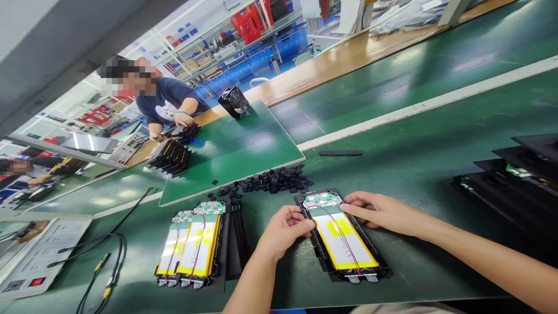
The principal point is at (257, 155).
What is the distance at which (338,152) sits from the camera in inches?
15.57

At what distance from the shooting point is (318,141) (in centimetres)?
44.5

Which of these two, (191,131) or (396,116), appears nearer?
(396,116)

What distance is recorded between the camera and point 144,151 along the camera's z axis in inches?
49.79

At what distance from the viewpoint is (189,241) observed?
0.272 metres

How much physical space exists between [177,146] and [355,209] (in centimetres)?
73.9

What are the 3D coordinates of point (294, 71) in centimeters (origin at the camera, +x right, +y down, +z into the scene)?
(53.9, -164.9, 201.3)

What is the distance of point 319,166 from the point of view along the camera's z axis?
1.293 feet

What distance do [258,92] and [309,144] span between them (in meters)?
3.379

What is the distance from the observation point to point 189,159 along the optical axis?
0.674 metres

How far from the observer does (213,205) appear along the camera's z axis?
0.312 m

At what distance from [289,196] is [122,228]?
2.493 feet

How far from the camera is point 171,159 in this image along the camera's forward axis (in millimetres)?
581

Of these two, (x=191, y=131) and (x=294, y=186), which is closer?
(x=294, y=186)

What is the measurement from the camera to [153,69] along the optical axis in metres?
0.940

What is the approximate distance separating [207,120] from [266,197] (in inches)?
35.00

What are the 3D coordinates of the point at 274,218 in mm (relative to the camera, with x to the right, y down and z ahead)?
(35, 175, 284)

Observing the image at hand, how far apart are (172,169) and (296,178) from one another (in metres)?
0.541

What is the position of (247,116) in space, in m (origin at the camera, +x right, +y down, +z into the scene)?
(-0.059, -0.293, 0.775)

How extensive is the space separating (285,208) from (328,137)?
0.317 m
